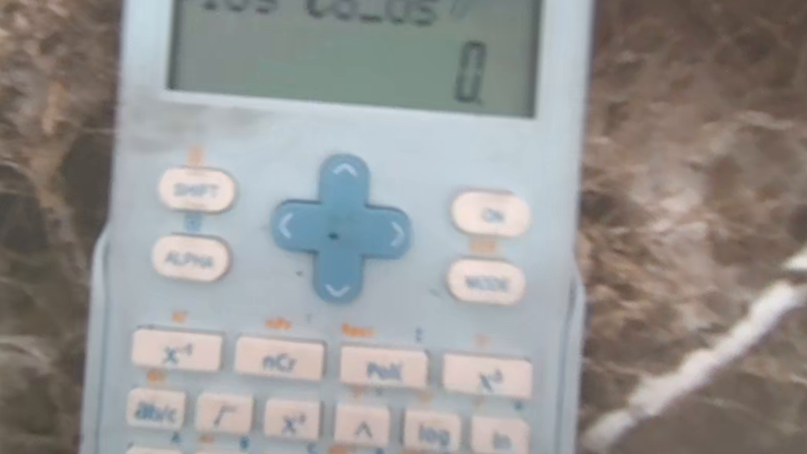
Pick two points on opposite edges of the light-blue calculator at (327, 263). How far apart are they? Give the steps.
Physical size ~ 7.7 cm
Edge pixels: (96, 247), (580, 282)
Size in the image = sqrt((580 - 96)**2 + (282 - 247)**2) = 485 px
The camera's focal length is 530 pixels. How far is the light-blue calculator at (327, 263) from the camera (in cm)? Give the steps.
Distance = focal length * physical size / size in the image = 530 * 7.7 / 485 = 8.4 cm
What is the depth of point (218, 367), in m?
0.08
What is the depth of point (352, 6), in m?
0.09
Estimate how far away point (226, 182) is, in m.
0.08
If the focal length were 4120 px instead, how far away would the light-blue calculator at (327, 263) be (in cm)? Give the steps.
Distance = focal length * physical size / size in the image = 4120 * 7.7 / 485 = 65.4 cm
